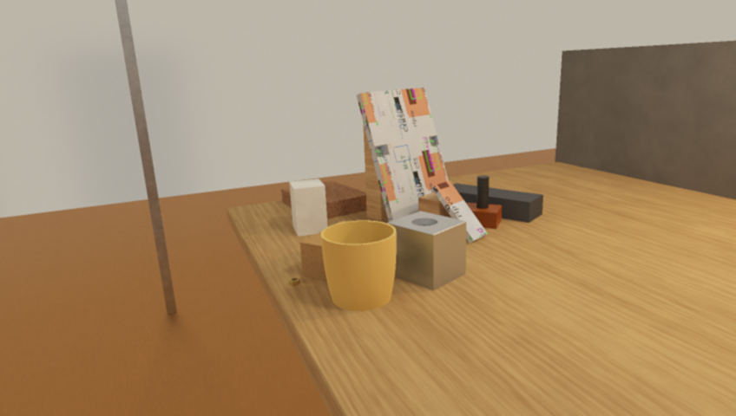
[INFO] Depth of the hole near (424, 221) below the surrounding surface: 0.9 centimeters
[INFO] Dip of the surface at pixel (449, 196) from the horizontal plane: 47°
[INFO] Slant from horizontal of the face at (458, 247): 90°
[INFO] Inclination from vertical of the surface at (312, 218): 0°
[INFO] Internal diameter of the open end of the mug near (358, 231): 8.5 centimeters
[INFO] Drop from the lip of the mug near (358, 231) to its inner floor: 8.0 centimeters
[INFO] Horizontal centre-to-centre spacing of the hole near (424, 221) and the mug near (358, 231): 10.6 centimeters
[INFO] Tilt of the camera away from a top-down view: 74°
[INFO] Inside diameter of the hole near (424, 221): 3.4 centimeters
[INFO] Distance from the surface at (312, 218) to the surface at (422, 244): 28.1 centimeters
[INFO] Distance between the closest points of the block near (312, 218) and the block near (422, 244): 20.4 centimeters
